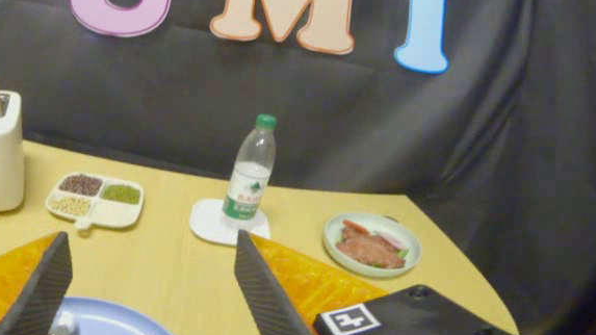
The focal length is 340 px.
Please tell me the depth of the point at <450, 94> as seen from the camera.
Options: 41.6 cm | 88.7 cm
88.7 cm
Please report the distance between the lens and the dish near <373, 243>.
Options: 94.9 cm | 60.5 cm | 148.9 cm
60.5 cm
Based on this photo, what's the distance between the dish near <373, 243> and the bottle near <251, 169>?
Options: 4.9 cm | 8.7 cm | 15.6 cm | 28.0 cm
28.0 cm
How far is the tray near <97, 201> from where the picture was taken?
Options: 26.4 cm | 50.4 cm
50.4 cm
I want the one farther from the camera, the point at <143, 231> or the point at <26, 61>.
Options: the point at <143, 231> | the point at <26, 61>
the point at <26, 61>
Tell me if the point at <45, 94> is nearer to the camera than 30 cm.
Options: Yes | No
No
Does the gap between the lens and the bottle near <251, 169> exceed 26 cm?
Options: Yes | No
Yes
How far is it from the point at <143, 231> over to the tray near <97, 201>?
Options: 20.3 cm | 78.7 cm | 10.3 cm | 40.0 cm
10.3 cm
